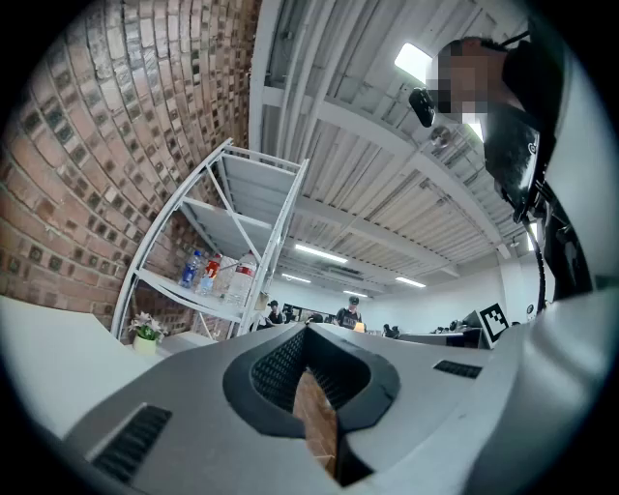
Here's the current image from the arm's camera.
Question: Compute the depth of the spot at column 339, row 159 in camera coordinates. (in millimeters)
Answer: Estimated at 1783 millimeters.

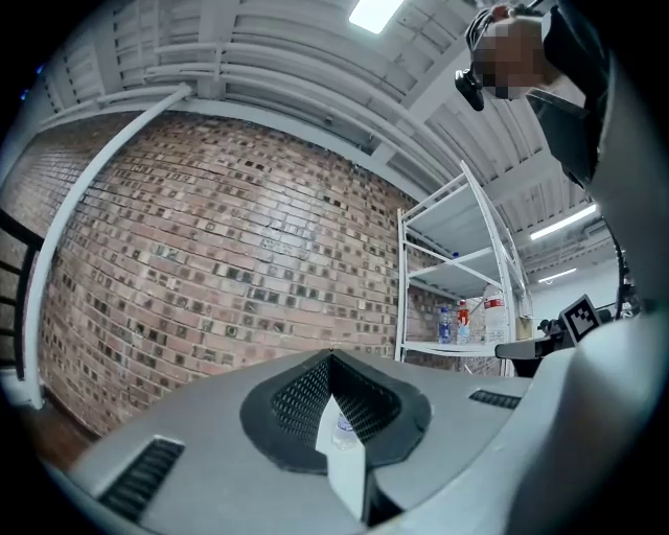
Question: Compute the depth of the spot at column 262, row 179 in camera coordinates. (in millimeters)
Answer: Estimated at 831 millimeters.

